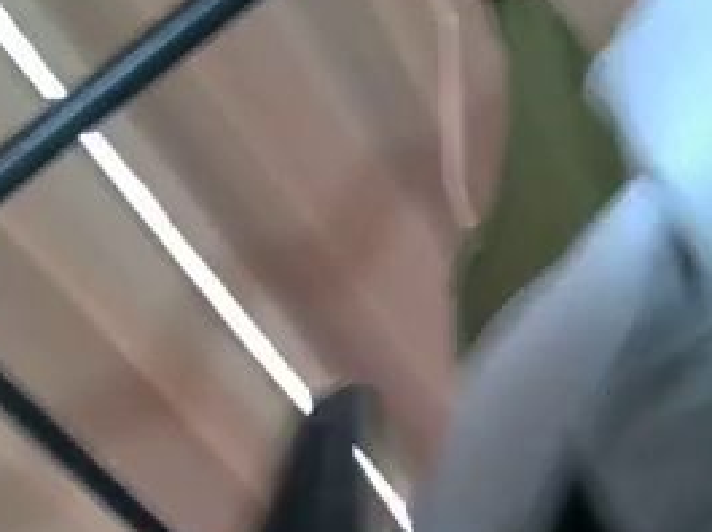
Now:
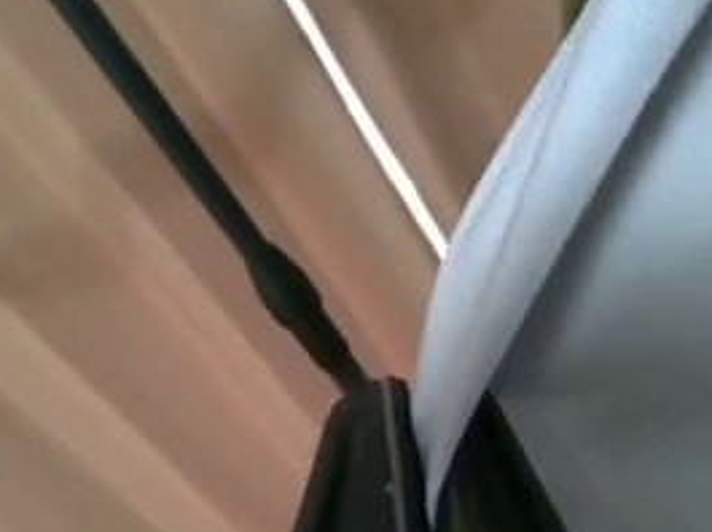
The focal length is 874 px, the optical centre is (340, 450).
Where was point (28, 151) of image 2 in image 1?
out of view
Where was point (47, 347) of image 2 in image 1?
out of view
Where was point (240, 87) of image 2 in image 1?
[155, 350]
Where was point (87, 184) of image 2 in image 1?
[16, 444]
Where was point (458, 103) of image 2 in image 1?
[356, 344]
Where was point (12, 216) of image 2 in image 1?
out of view
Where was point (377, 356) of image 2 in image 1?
out of view
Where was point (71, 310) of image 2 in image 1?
out of view
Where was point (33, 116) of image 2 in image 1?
out of view
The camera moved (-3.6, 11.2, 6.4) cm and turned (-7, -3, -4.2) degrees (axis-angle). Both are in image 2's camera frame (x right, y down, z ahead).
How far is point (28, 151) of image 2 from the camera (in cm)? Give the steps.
In image 1: out of view, so can't triangulate
Depth by eye: about 76.3 cm
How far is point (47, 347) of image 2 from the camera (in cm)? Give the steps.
In image 1: out of view, so can't triangulate
Depth by eye: about 89.2 cm
